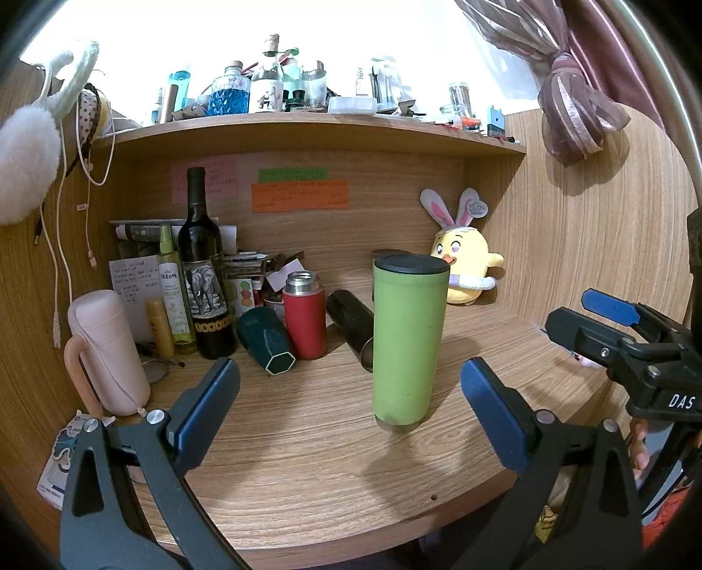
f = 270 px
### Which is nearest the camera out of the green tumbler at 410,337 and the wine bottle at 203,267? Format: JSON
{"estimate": "green tumbler"}

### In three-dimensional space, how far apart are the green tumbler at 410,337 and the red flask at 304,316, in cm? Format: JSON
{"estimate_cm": 19.3}

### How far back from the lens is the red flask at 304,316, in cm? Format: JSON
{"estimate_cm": 37.3}

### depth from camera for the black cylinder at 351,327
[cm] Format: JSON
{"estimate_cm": 39.9}

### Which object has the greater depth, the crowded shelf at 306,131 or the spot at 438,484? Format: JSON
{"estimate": "crowded shelf at 306,131"}

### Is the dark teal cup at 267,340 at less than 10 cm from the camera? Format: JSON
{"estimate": false}

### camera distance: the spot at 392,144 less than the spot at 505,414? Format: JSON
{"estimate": false}

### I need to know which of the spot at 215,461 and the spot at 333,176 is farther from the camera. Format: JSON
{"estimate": "spot at 333,176"}

